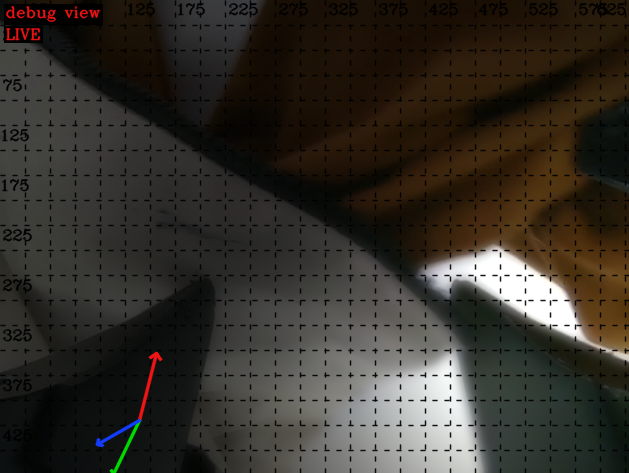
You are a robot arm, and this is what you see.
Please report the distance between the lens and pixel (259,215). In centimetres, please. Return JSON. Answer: {"result_cm": 11.6}
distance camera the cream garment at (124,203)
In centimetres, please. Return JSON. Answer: {"result_cm": 13.3}
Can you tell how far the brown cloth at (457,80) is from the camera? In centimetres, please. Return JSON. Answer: {"result_cm": 9.0}
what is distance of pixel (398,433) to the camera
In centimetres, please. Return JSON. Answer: {"result_cm": 26.4}
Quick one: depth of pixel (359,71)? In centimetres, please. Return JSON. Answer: {"result_cm": 11.2}
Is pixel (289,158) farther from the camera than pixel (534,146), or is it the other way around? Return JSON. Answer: {"result": "pixel (289,158)"}
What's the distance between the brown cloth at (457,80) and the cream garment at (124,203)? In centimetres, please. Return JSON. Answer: {"result_cm": 9.2}
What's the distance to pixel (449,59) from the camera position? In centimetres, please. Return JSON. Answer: {"result_cm": 9.1}
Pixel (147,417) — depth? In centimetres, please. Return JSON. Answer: {"result_cm": 10.0}
